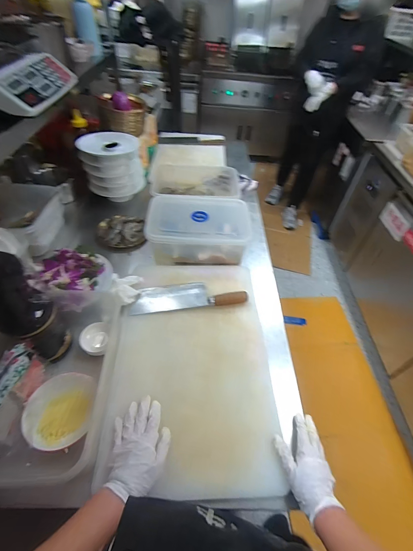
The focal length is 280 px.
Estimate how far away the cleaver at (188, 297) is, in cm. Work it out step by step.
Opposite edges: (131, 304), (247, 292)
True size ≈ 30.9 cm
Size in the image = √((247 - 131)² + (304 - 292)²) = 117 px
Depth = focal length · true size / size in the image = 280 · 30.9 / 117 = 73.9 cm
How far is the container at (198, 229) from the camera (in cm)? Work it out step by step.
Opposite edges: (144, 229), (251, 229)
True size ≈ 33.7 cm
Size in the image = 251 - 144 = 107 px
Depth = focal length · true size / size in the image = 280 · 33.7 / 107 = 88.2 cm
